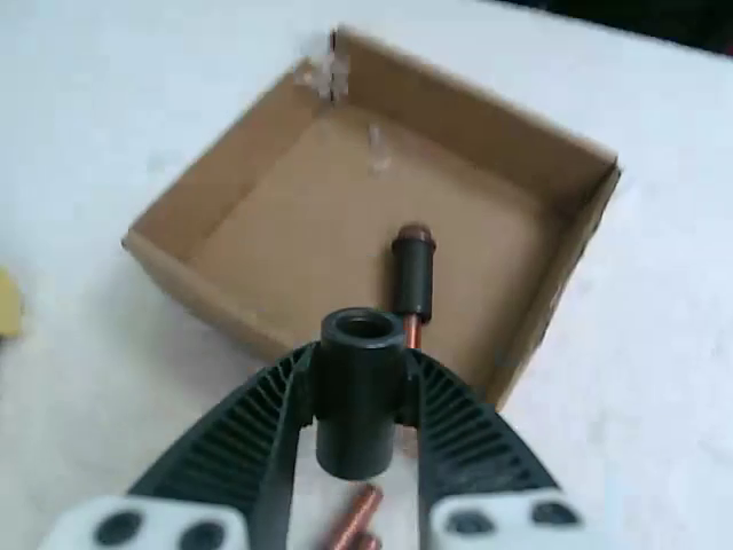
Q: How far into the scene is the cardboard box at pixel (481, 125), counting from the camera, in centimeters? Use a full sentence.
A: Along the camera's viewing axis, the cardboard box at pixel (481, 125) is 23.8 cm out.
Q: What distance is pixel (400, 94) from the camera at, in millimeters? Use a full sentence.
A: From where the picture was taken, pixel (400, 94) is about 249 mm away.
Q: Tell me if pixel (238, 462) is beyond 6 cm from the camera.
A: Yes
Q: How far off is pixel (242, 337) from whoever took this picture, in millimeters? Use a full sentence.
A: Along the camera's viewing axis, pixel (242, 337) is 208 mm out.
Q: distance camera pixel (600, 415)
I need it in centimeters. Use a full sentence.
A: The distance between the lens and pixel (600, 415) is 21.6 cm.
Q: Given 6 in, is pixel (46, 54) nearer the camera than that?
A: No
